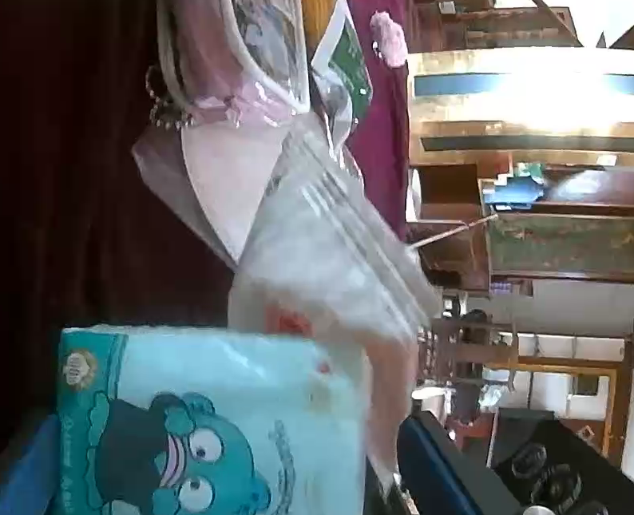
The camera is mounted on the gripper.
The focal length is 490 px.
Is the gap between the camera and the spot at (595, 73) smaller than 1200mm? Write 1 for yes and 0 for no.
0
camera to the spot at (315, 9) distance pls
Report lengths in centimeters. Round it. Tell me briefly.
The spot at (315, 9) has a depth from the camera of 20cm.
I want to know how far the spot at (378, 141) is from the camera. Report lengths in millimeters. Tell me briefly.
Measured from the camera, the spot at (378, 141) is 455mm away.
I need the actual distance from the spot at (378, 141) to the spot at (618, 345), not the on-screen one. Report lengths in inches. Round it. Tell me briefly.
Between the spot at (378, 141) and the spot at (618, 345), the distance is 183in.
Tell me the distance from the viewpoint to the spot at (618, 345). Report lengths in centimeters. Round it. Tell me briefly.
The camera is separated from the spot at (618, 345) by 401cm.
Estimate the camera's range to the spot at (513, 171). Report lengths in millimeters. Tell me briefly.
From the lens, the spot at (513, 171) is about 2335mm away.
